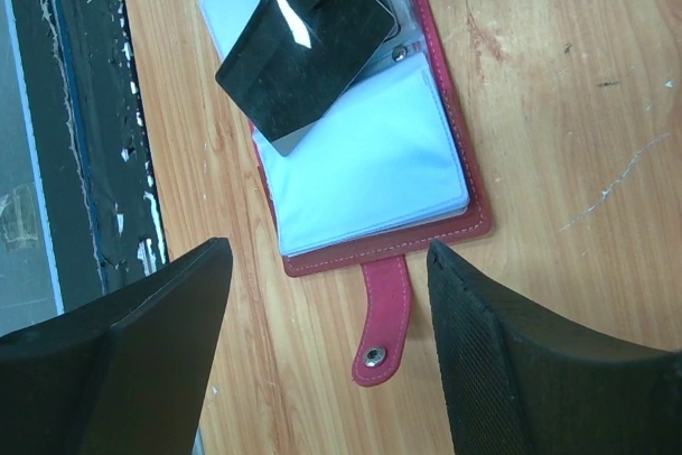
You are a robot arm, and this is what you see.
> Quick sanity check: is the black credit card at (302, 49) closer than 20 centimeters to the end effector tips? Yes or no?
yes
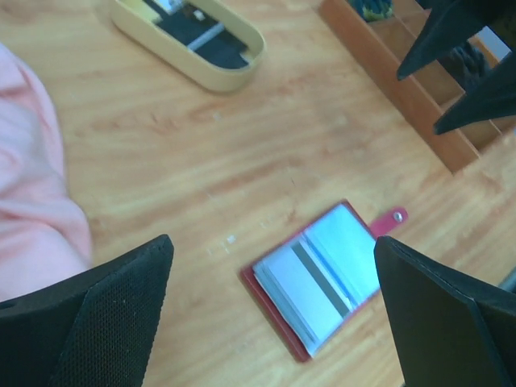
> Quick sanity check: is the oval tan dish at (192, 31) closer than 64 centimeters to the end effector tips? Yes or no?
yes
